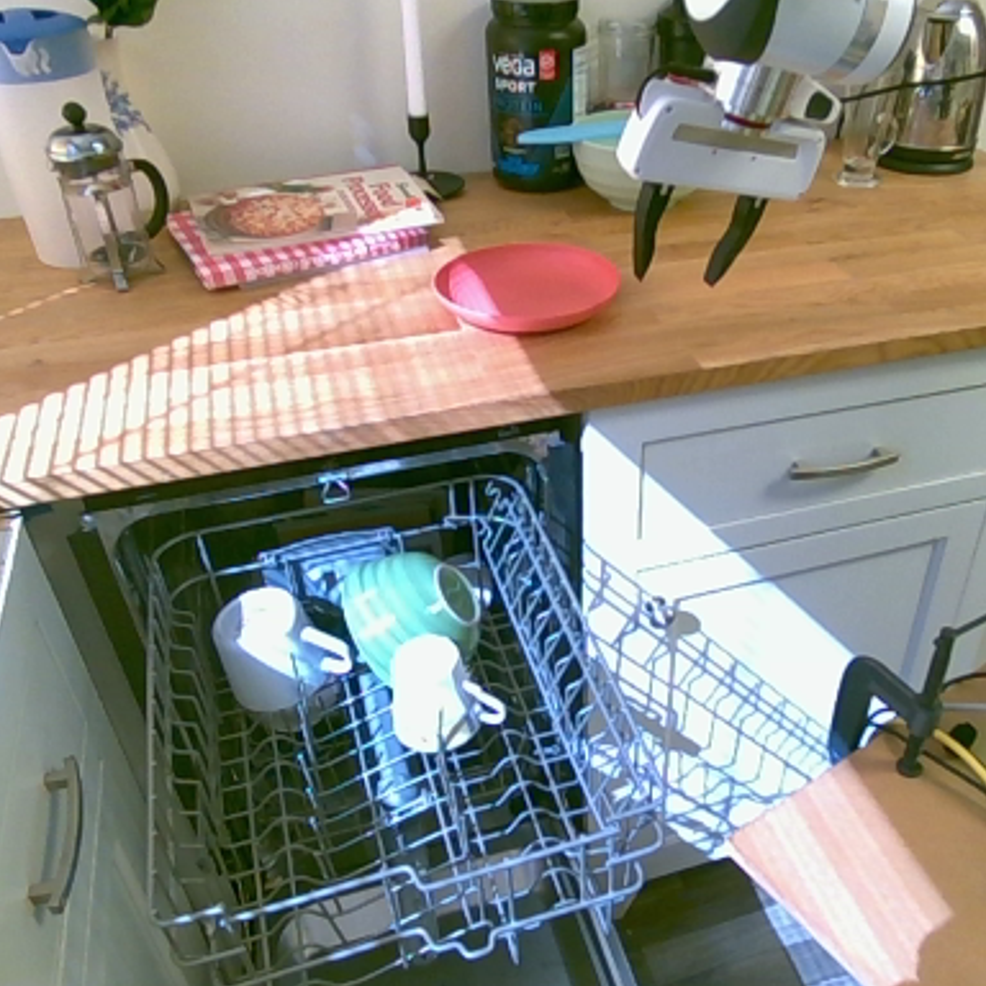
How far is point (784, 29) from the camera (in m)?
0.707
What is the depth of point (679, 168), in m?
0.877
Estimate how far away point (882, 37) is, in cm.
73.3
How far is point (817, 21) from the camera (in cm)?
71.0
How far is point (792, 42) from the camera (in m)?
0.719
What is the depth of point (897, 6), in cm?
72.5
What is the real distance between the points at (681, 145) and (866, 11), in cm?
19.2
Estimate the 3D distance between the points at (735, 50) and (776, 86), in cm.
12.5
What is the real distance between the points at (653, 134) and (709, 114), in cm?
5.4
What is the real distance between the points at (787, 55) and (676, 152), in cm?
15.2
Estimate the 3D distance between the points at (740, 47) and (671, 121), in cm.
13.2
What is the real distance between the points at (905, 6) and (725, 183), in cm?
21.8
